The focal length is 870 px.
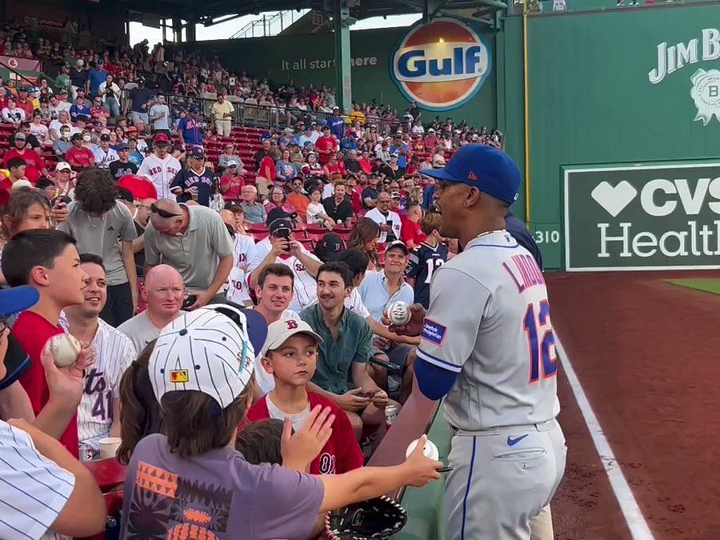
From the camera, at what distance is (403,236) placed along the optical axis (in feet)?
38.2

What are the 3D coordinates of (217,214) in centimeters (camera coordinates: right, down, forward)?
(-111, -43, 675)

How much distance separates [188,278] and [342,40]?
86.0 feet

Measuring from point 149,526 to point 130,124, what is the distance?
57.6ft

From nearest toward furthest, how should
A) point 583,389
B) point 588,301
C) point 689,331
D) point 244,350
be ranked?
point 244,350 → point 583,389 → point 689,331 → point 588,301

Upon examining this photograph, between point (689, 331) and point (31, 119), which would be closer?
point (689, 331)

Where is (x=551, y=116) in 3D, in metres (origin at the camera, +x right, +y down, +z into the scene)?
(7.24, -5.80, 32.84)

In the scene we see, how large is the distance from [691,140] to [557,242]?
6.52 m

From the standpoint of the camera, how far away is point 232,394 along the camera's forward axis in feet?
7.30

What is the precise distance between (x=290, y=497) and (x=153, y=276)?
109 inches

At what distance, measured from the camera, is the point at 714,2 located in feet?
104

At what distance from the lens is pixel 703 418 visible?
8258mm

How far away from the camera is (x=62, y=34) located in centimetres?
3132

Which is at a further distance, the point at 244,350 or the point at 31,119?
the point at 31,119

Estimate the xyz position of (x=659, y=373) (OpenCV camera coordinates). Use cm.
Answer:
(366, 126, 1062)

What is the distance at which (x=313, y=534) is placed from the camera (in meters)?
2.20

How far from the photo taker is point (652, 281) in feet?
85.3

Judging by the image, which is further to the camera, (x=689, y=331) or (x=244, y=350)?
(x=689, y=331)

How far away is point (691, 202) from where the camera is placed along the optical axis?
29261mm

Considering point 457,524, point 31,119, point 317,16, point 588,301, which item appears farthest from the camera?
point 317,16

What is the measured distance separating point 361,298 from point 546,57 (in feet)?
90.5

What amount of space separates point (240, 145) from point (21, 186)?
19.8 meters

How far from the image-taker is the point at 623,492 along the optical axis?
615cm
